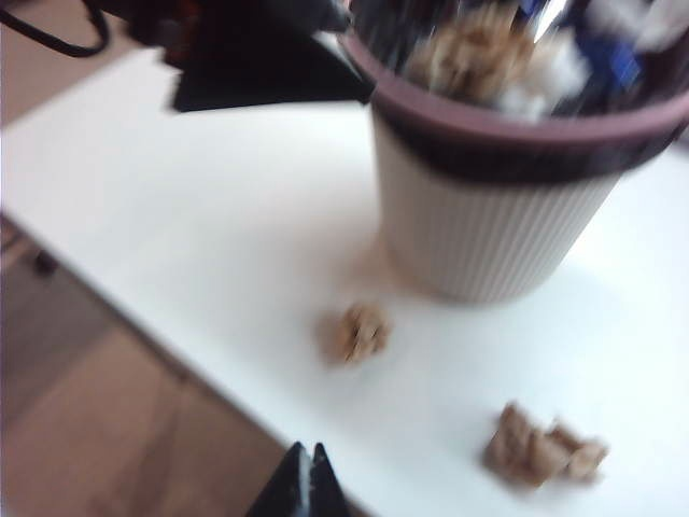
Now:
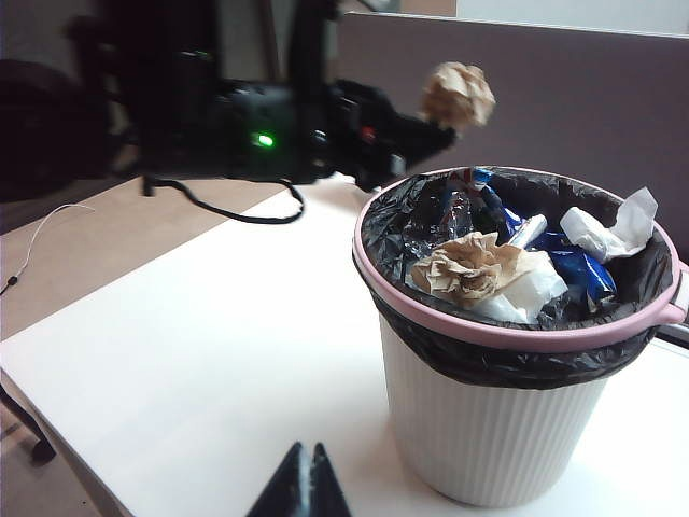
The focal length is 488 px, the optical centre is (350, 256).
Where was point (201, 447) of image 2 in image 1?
[192, 257]
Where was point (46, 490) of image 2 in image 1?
[55, 298]
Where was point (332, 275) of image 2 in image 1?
hidden
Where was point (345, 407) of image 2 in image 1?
[335, 217]
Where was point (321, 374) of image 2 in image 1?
[309, 185]
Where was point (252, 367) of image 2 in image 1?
[237, 179]
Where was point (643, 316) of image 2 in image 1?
[674, 107]
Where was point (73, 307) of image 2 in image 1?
[35, 116]
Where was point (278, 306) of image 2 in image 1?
[259, 113]
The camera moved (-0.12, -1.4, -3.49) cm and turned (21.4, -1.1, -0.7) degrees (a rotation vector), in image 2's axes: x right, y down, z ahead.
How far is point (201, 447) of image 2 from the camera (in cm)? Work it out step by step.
Same point in image 1: (192, 257)
Lens distortion: small
Corrected for the turn = (192, 257) rotated by (-21.4, 1.1, 0.7) degrees = (190, 446)
Disparity in x = 190 - 201 = -11 px
Pixels from centre = 190 - 350 = -160 px
Depth = (focal length * move right - pixels from centre * move ahead) / disparity = (488 * (-0.12) - (-160) * (-3.49)) / (-11) = (-58.56 - 558.4) / (-11) = -616.96 / (-11) = 56.1 cm
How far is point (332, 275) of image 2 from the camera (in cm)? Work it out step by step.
Same point in image 1: hidden, so can't triangulate
Depth by eye: about 80.9 cm
